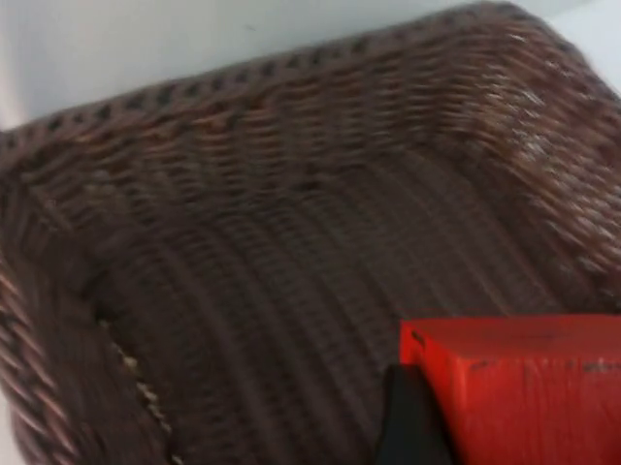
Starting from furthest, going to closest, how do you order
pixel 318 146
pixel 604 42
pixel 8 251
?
pixel 604 42
pixel 318 146
pixel 8 251

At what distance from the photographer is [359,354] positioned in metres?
0.251

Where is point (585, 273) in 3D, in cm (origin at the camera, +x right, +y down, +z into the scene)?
(13.2, 1.5, 29.3)

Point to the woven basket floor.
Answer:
(292,263)

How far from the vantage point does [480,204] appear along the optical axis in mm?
302

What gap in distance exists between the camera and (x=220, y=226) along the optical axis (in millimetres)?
271

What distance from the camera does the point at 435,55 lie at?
11.40 inches

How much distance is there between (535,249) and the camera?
29.5 centimetres

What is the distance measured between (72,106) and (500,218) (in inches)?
7.98

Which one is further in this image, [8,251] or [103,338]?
[103,338]

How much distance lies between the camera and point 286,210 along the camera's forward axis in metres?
0.282

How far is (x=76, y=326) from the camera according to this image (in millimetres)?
222

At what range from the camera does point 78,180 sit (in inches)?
9.11

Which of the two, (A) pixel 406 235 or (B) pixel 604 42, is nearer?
(A) pixel 406 235

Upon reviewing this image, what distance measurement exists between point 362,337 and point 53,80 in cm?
15.6

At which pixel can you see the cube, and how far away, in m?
[529,388], 0.083 m

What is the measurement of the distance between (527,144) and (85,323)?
22.5cm

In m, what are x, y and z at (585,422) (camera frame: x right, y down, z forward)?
(0.037, 0.025, 0.082)

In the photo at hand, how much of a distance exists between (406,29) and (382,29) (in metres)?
0.011
